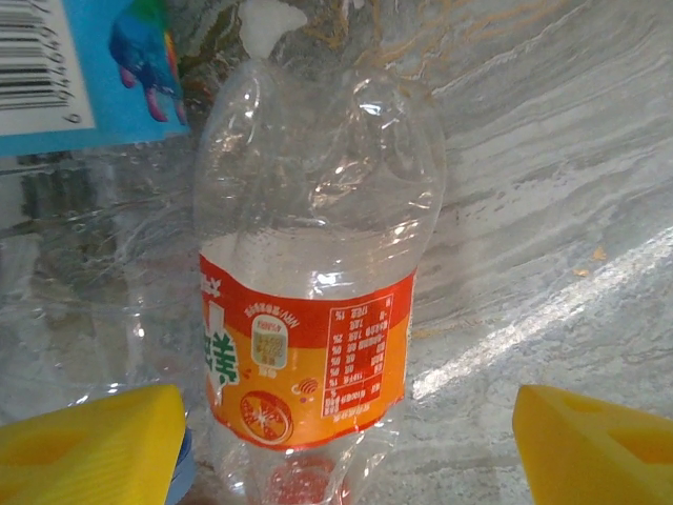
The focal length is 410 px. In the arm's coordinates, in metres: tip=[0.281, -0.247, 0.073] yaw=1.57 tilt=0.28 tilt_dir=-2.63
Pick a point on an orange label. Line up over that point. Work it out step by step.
Orange label: pixel (305, 363)
Going straight down, the gripper lands at: (349, 398)
Gap right in the image: about -0.009 m
Gap up in the image: about 0.011 m
Image right, in the arm's axes = (cos(yaw), sin(yaw)) = (cos(1.57), sin(1.57)) = (0.001, 1.000)
Image up, in the arm's axes = (-sin(yaw), cos(yaw)) = (-1.000, 0.001)
Move = gap right * image right + gap up * image up = -0.009 * (0.001, 1.000) + 0.011 * (-1.000, 0.001) = (-0.011, -0.009) m
Goal = tip + move = (0.281, -0.247) + (-0.011, -0.009) = (0.270, -0.256) m
Distance to move = sqrt((-0.011)^2 + (-0.009)^2) = 0.014 m
Lined up to begin with (within 0.02 m)? 0.014 < 0.02, so yes
